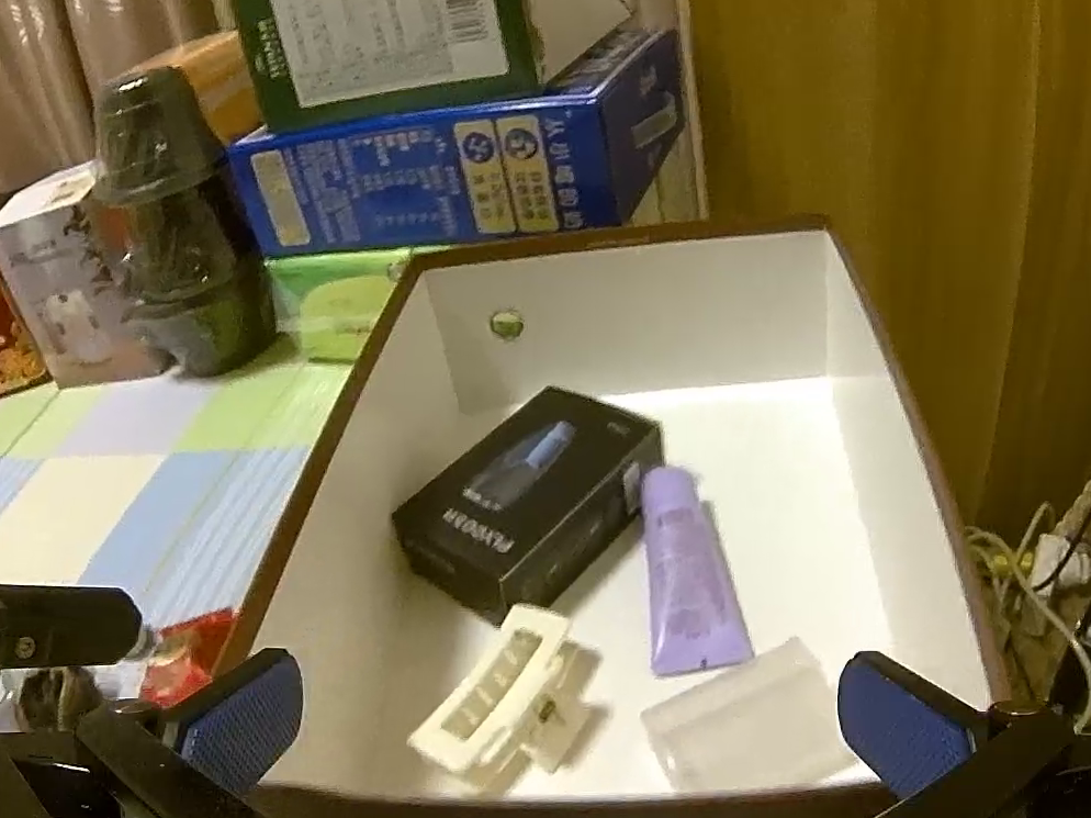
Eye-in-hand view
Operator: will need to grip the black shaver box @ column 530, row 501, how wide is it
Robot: around 9.1 centimeters
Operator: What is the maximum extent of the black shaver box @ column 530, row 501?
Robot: around 14.2 centimeters
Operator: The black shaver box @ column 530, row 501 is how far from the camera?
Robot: around 40.2 centimeters
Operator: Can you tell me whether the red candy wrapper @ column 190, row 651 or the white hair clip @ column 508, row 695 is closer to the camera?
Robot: the white hair clip
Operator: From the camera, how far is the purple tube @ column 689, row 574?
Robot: around 38.6 centimeters
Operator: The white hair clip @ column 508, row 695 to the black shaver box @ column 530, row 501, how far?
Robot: around 10.2 centimeters
